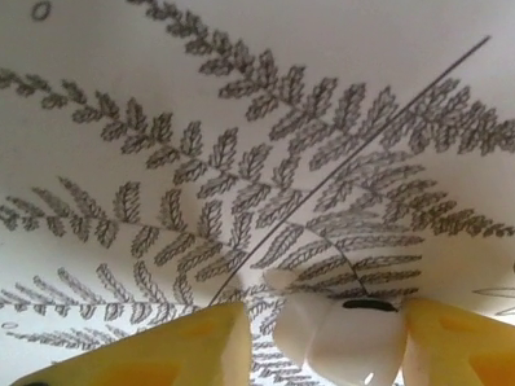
The true width of the earbud is 0.014 meters.
Seen from the camera, the earbud lies at a depth of 0.080 meters.
The object referred to as the earbud is roughly 0.022 meters long.
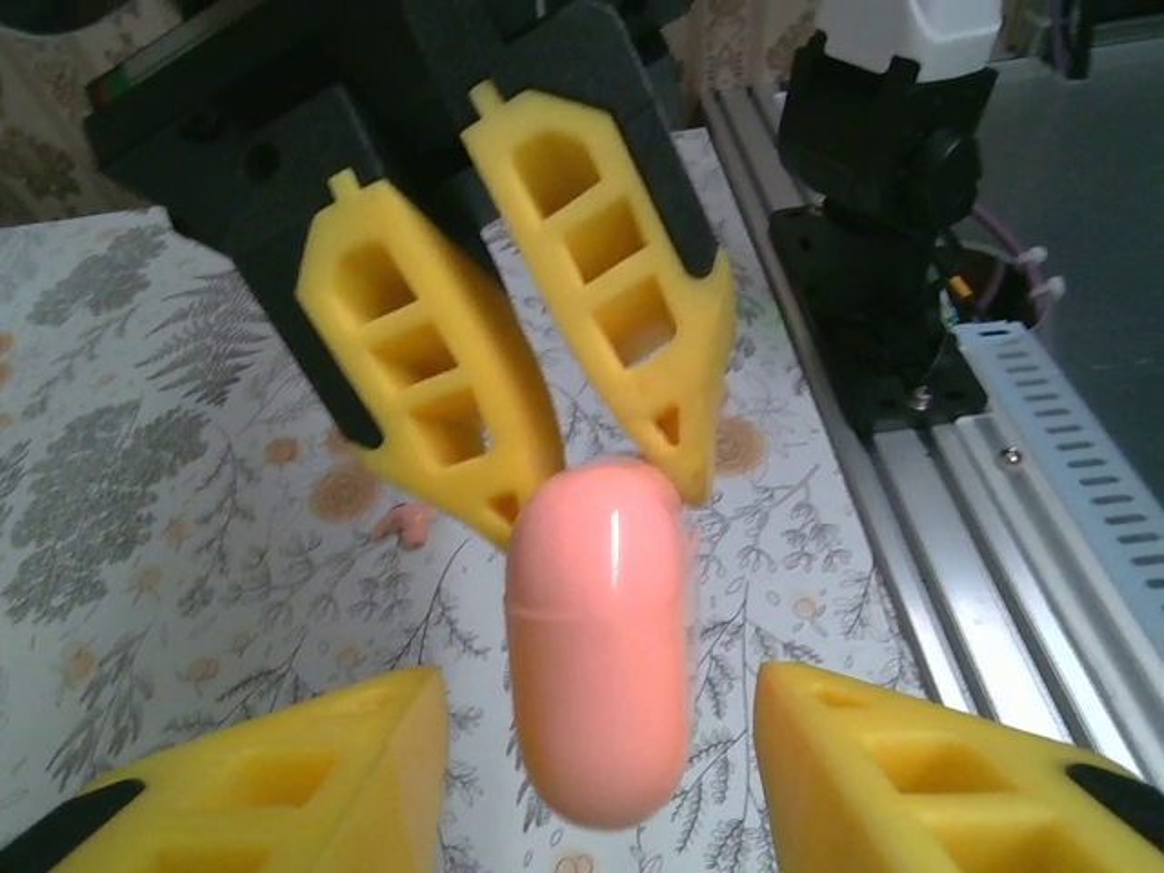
The true width of the glossy pink capsule-shaped charging case is 0.021 meters.
Seen from the camera, the glossy pink capsule-shaped charging case lies at a depth of 0.076 meters.
The object referred to as the glossy pink capsule-shaped charging case is roughly 0.043 meters long.
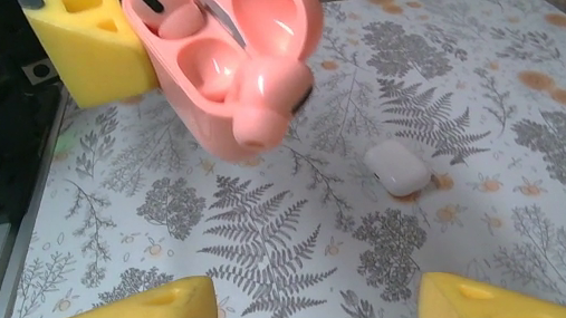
The true width of the small white case is 0.057 meters.
Seen from the camera, the small white case lies at a depth of 0.392 meters.
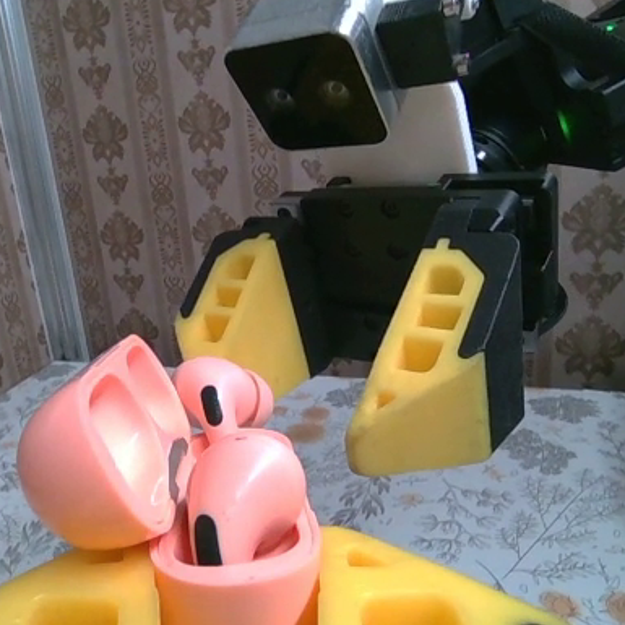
The true width of the lid swung open is 0.021 meters.
Seen from the camera, the lid swung open lies at a depth of 0.069 meters.
